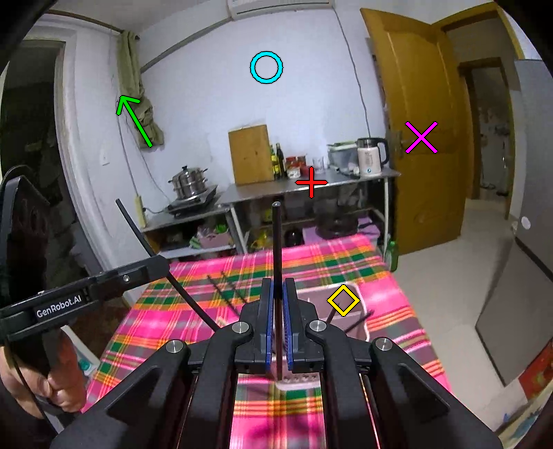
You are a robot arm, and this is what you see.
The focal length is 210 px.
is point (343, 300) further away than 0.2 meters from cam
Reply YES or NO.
YES
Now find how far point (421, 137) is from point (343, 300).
About 1.46 meters
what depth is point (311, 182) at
About 1.31 meters
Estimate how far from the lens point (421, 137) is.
About 1.13 meters
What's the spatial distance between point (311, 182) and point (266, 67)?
About 1.01 meters
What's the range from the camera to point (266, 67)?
About 1.29 meters
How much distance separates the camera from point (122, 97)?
About 1.10 meters
